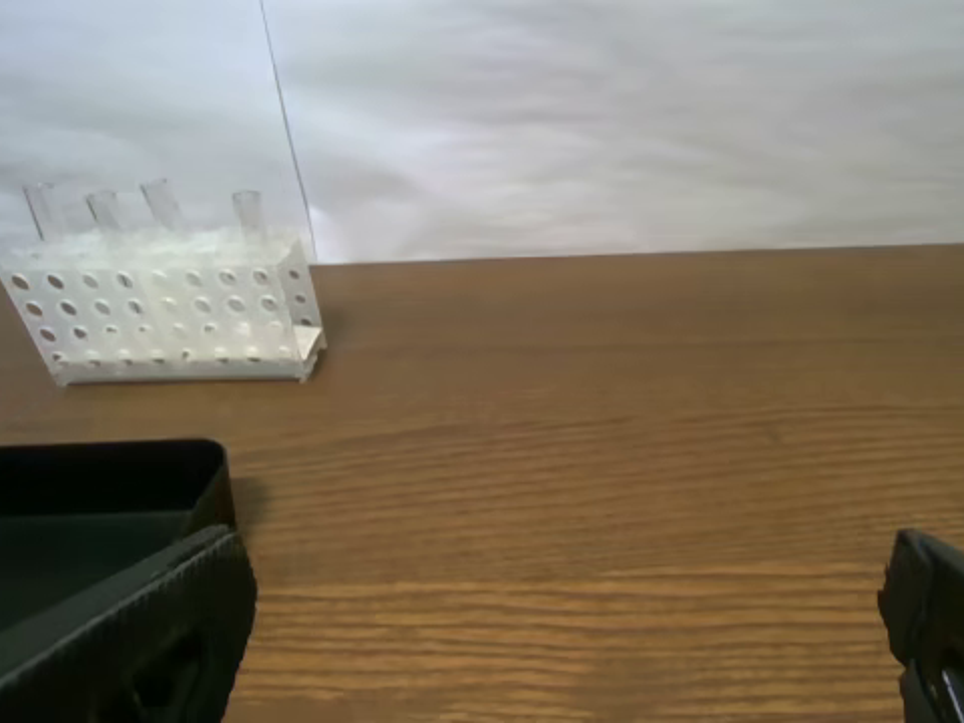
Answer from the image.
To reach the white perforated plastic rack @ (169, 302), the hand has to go left.
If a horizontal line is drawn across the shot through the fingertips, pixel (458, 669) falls below it.
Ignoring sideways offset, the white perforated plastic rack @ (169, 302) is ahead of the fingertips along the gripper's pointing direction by 294 mm.
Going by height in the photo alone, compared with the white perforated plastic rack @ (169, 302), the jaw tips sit lower.
